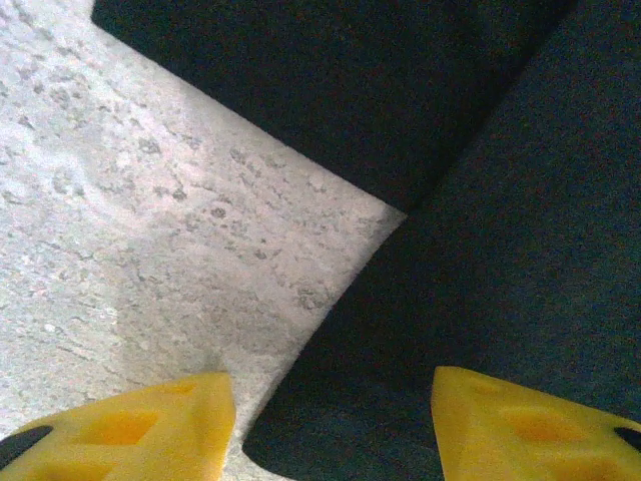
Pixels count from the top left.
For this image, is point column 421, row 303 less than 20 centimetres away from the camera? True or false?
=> true
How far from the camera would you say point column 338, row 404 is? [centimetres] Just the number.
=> 9.6
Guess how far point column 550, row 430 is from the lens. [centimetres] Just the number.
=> 7.0
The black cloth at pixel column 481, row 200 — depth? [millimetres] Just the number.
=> 85
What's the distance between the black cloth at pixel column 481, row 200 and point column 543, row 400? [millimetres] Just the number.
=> 41
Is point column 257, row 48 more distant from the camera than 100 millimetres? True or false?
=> false
